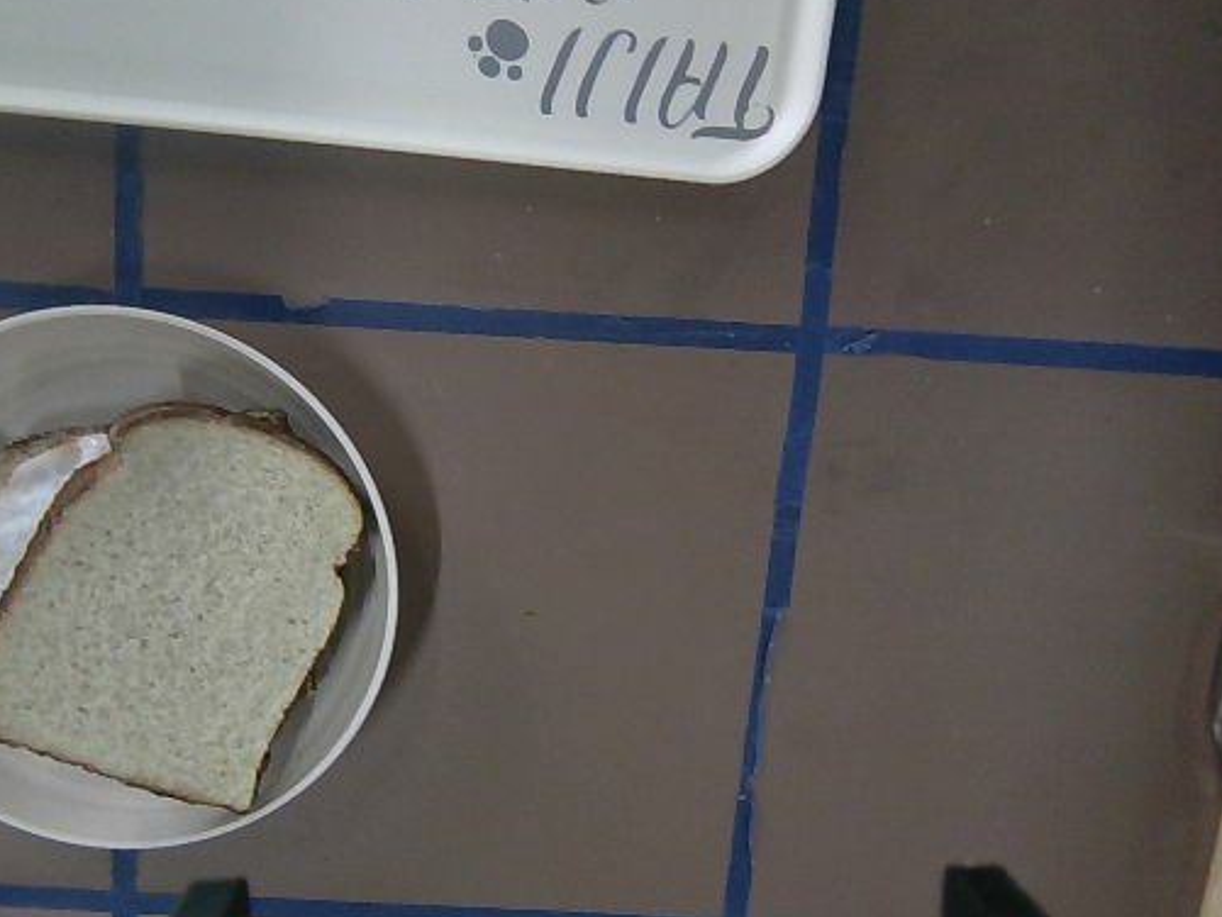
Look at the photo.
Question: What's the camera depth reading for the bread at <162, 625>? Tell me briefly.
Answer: Looks like 0.390 meters.

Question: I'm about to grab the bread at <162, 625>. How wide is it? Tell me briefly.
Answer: About 0.102 meters.

